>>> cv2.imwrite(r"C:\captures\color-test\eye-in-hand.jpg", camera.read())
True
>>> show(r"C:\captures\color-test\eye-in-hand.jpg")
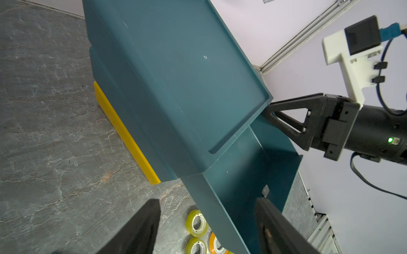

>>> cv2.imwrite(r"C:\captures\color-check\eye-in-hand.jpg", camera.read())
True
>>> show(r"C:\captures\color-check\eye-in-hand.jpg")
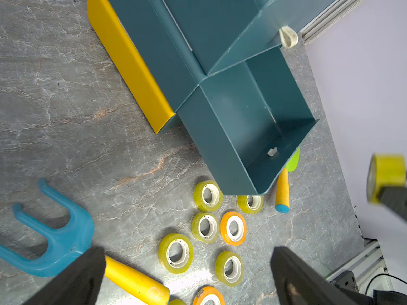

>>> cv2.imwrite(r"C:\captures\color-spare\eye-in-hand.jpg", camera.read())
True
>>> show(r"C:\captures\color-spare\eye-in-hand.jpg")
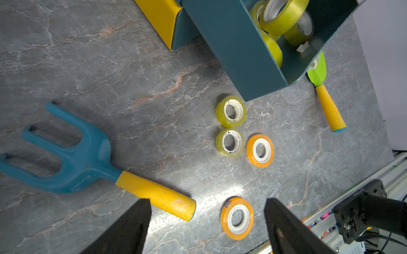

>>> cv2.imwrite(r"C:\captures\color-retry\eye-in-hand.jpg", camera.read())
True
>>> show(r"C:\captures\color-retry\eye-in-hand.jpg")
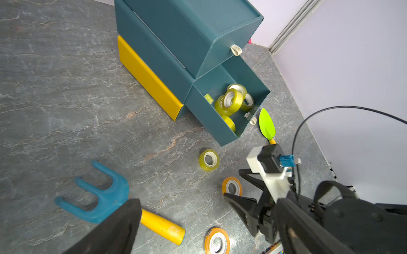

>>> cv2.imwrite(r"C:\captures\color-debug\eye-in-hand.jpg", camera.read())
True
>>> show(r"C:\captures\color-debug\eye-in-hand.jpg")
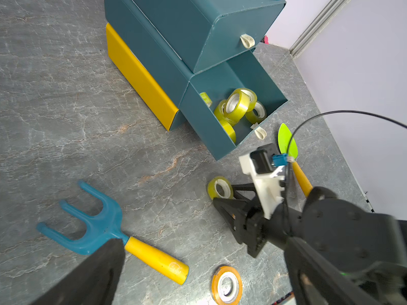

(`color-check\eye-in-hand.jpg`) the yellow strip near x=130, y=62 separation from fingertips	23.8 cm.
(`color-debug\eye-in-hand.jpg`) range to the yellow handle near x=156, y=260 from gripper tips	19.3 cm.
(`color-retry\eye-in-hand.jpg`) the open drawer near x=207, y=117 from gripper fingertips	19.5 cm.
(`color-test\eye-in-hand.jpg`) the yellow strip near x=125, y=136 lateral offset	Left 14.4 cm.
